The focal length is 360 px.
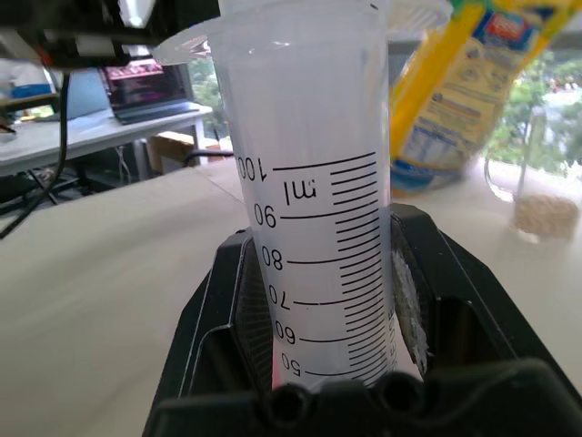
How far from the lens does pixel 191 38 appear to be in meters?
0.073

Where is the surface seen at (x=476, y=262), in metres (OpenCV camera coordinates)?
(0.035, 0.008, 0.066)

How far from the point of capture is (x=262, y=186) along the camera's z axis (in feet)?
0.244

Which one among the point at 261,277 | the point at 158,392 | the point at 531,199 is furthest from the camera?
the point at 531,199

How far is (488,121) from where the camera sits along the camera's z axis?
0.382 meters

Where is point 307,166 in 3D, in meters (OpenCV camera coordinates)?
(0.004, -0.010, 0.070)

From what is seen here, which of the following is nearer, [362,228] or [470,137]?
[362,228]

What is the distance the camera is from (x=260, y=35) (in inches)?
2.58

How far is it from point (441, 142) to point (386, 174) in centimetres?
36.5

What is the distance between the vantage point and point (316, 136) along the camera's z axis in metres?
0.068

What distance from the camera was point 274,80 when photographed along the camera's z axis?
0.219 feet

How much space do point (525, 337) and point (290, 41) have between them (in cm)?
6.5

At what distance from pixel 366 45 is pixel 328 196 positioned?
30 millimetres

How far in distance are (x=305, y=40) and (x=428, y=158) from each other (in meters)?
0.391

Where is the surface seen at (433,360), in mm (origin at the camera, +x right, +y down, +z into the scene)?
(27, 26, 65)

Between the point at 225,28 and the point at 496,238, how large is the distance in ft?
1.205

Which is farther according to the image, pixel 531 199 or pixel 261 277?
pixel 531 199

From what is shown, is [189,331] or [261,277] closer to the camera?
[189,331]

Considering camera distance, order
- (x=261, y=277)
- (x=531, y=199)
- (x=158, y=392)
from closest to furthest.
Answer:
(x=158, y=392)
(x=261, y=277)
(x=531, y=199)

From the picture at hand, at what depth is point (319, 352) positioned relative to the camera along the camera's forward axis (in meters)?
0.086

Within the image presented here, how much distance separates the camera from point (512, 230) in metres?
0.369

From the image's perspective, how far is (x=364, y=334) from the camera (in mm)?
86

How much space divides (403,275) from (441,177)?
410mm
